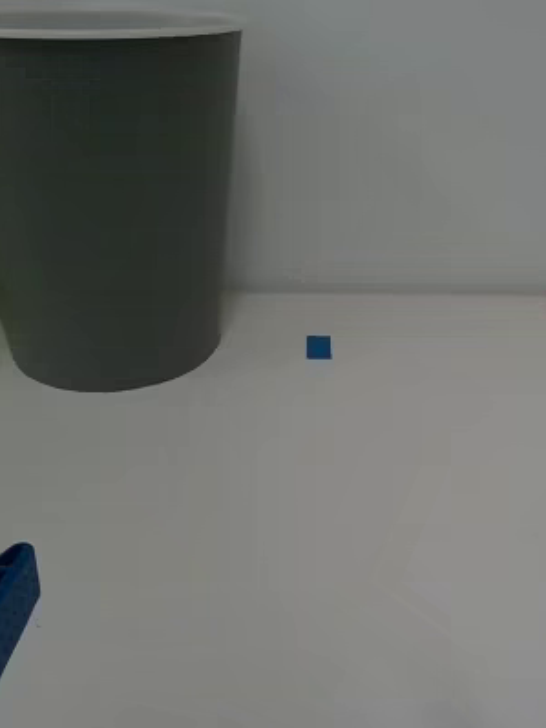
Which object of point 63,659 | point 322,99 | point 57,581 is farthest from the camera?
point 322,99

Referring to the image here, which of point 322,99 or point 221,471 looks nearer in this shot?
point 221,471

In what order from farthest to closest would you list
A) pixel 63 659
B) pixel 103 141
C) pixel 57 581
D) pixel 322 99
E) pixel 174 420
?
1. pixel 322 99
2. pixel 174 420
3. pixel 103 141
4. pixel 57 581
5. pixel 63 659

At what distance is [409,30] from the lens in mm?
545

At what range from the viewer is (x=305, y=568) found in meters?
0.35

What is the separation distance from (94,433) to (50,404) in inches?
1.95

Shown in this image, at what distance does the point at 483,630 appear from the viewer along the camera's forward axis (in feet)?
1.05

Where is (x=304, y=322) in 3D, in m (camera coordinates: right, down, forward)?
(0.026, -0.035, 0.596)

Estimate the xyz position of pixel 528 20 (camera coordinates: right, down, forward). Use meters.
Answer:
(0.197, -0.265, 0.540)

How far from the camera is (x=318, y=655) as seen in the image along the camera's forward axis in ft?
1.01

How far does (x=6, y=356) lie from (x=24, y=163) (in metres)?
0.18

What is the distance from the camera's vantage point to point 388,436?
45.4 cm

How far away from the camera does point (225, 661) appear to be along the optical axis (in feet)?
1.01

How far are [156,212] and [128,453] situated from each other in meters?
0.15

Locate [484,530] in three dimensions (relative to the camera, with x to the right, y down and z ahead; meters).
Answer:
(0.113, 0.088, 0.379)

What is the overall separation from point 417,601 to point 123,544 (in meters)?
0.15

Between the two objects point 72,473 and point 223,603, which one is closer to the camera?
point 223,603

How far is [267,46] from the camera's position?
552 millimetres

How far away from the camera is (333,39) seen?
549mm

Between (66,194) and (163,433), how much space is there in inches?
6.09

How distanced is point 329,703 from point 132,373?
268 millimetres

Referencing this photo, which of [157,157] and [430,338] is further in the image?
[430,338]

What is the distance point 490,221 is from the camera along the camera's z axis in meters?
0.62
